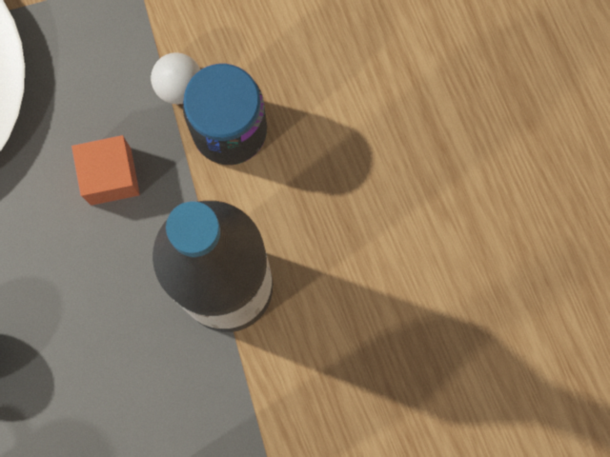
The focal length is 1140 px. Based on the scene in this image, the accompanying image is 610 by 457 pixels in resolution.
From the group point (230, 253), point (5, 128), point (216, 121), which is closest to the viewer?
point (230, 253)

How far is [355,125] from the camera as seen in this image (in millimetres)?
976

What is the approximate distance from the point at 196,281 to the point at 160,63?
0.919 feet

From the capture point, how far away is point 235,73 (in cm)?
88.6

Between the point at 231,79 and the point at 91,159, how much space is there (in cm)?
13.7

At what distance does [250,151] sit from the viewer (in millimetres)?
943

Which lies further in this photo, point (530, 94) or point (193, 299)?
point (530, 94)

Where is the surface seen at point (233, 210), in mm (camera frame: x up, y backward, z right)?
(12, -764, -48)

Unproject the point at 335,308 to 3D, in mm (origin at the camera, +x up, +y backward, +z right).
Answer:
(-67, -950, 25)

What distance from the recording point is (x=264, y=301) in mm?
888

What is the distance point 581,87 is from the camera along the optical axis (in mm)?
981

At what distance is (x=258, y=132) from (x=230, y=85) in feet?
0.17

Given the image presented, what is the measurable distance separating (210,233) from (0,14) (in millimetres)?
417

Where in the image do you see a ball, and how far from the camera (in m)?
[172,76], 0.939 m

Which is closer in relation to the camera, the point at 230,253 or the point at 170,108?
the point at 230,253

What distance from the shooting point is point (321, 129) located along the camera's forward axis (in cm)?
97.5

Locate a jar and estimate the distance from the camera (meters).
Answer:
(225, 113), 0.880 meters

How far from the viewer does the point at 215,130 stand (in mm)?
878

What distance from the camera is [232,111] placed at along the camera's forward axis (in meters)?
0.88
